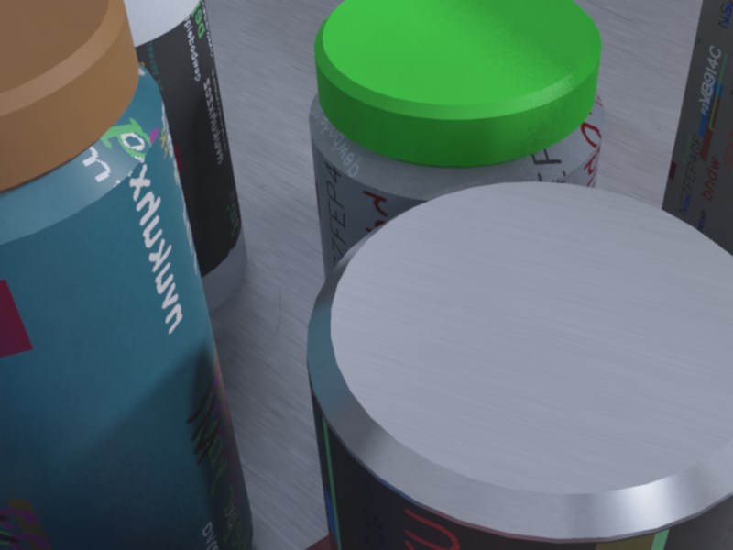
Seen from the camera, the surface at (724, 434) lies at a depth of 5.3 in.
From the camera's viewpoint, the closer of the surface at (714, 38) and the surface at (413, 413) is the surface at (413, 413).
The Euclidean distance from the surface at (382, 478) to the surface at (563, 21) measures 4.6 in.
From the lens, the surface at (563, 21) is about 8.3 in away.
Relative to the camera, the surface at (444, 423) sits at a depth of 5.4 in.
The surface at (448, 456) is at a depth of 5.3 in.
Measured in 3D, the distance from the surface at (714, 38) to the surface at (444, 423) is 6.2 in.
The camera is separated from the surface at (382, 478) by 5.4 in.
